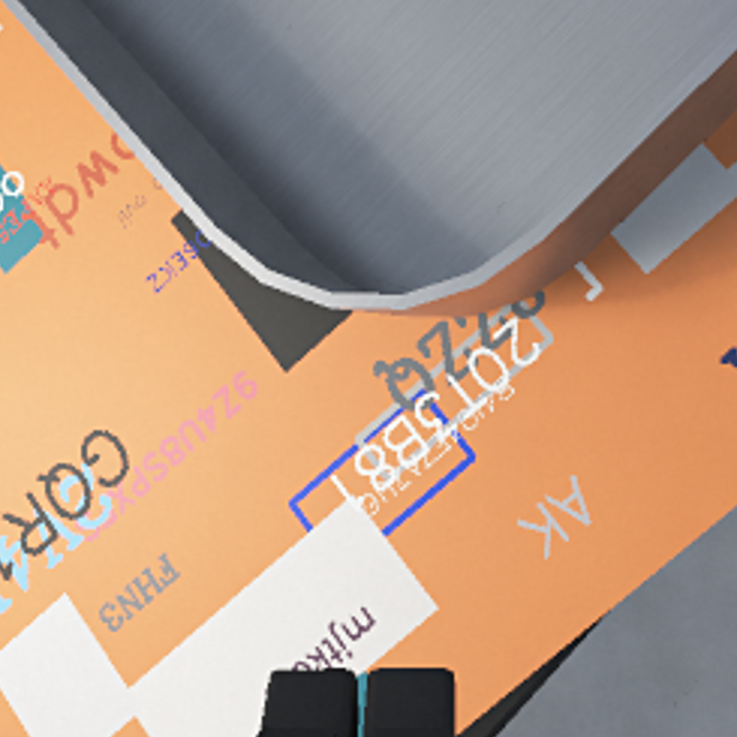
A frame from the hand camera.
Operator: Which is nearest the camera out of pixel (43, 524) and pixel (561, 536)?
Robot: pixel (561, 536)
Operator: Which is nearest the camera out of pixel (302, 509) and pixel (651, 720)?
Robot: pixel (302, 509)
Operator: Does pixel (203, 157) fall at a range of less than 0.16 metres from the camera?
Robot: Nope
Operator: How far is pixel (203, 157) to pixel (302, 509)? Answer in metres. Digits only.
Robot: 0.095
